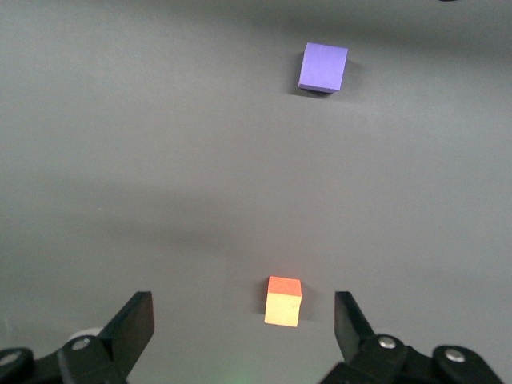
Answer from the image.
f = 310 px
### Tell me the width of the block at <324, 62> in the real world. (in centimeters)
6.2 centimeters

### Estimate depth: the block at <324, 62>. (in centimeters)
46.2 centimeters

